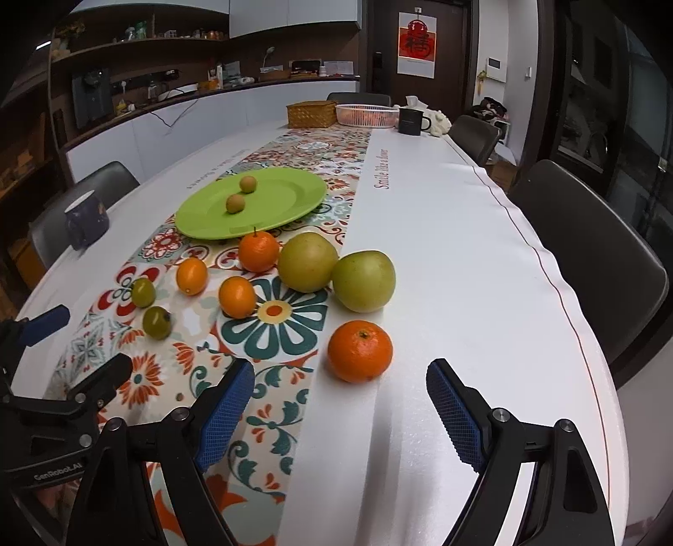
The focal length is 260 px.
The z-distance from the camera to the surface at 431,453 is thirteen centimetres.
The distance between the lens and the surface at 414,84 is one hundred seventy-one centimetres.
In camera coordinates, the surface at 143,239 has a depth of thirty centimetres.
The estimated depth of the surface at 399,308 from the camera is twenty-two centimetres.
The surface at 169,152 has a depth from the camera of one hundred four centimetres.
Measured point to point, the surface at 170,223 and the surface at 143,239 are five centimetres apart.
